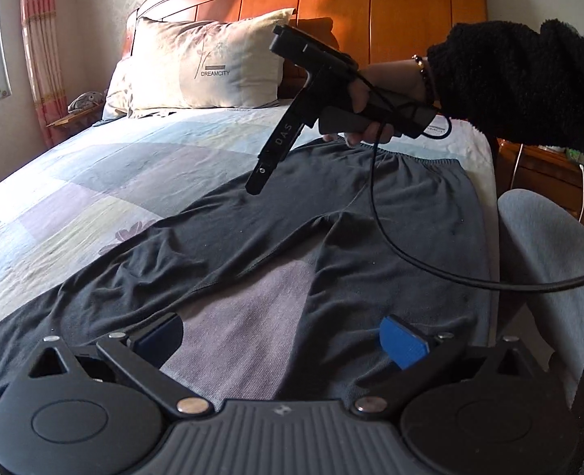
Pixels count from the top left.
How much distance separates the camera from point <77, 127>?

1.43 meters.

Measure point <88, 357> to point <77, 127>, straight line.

1.98 meters.

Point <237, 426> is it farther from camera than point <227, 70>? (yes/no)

No.

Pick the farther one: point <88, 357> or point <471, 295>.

Point <471, 295>.

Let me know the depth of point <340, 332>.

0.25 meters.

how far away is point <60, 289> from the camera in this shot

0.31 meters.

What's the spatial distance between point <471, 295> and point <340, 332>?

0.15 meters.

